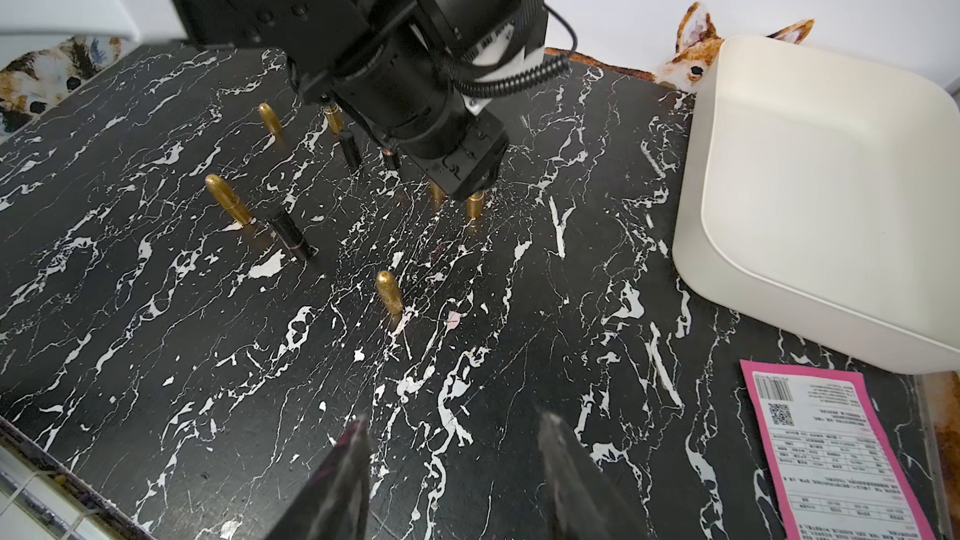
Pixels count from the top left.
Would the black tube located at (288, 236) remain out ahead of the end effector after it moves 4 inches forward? yes
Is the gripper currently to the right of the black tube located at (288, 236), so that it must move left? yes
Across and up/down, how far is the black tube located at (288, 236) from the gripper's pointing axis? 6.9 inches to the left, 3.1 inches down
